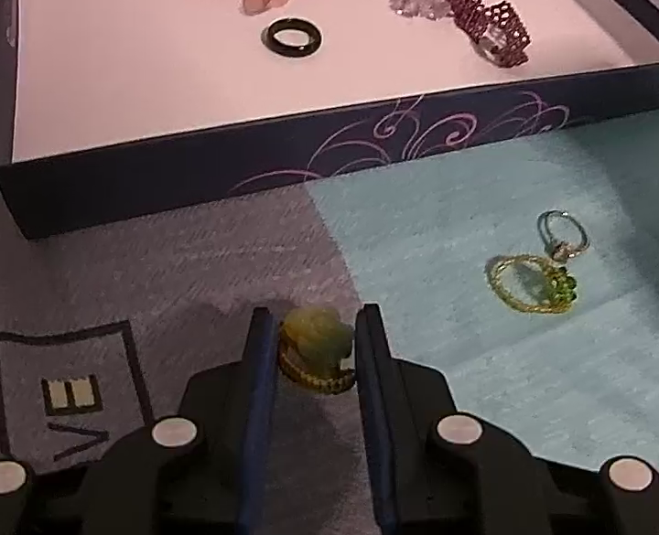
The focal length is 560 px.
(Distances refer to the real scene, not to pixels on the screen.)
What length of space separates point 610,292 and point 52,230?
175mm

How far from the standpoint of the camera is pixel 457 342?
155 mm

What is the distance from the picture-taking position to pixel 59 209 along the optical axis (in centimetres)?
14.4

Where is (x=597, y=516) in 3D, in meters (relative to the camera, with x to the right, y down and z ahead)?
(0.039, 0.038, 0.070)

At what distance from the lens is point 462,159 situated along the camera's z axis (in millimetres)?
193

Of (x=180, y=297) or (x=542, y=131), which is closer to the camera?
(x=180, y=297)

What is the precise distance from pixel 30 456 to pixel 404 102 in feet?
0.461

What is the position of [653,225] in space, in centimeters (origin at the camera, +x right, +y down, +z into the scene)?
(12.4, -1.2, 19.0)

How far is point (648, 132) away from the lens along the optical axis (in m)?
0.221

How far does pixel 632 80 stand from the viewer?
200mm

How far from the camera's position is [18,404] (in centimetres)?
12.4

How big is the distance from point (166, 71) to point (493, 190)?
5.00 inches

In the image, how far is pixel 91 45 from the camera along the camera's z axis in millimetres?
198

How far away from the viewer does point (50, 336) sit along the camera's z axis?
136mm

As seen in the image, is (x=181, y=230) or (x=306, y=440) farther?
(x=181, y=230)

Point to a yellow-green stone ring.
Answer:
(316, 347)

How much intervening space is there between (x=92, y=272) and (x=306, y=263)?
0.200 feet

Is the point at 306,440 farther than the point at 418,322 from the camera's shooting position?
No
